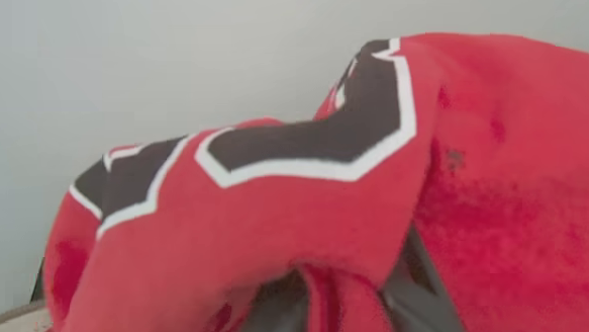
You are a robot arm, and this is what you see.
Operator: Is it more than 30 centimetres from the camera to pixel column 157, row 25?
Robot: Yes.
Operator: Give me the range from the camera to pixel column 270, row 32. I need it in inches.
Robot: Its depth is about 18.9 inches.
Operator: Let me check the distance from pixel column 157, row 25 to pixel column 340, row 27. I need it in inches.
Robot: Around 6.8 inches.
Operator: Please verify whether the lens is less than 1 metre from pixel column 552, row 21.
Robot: Yes.
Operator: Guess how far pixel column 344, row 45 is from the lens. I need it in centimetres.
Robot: That's 48.9 centimetres.
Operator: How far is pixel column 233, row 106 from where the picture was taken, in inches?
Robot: It's about 22.8 inches away.
